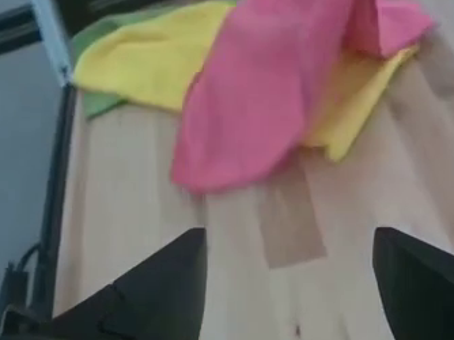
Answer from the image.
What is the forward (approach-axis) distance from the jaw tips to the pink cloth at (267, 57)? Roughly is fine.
13 in
